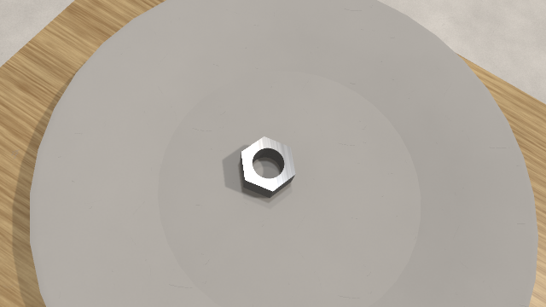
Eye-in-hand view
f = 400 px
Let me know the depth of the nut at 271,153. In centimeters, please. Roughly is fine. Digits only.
21
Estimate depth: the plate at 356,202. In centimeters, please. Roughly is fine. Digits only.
22
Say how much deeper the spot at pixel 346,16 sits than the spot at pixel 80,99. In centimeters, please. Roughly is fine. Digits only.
4
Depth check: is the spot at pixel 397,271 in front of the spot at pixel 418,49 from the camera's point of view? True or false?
True
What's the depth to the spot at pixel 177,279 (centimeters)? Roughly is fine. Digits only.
19
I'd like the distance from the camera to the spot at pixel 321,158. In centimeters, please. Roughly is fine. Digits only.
22
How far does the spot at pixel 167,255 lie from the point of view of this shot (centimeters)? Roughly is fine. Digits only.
19
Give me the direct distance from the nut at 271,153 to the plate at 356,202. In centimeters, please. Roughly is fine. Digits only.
5
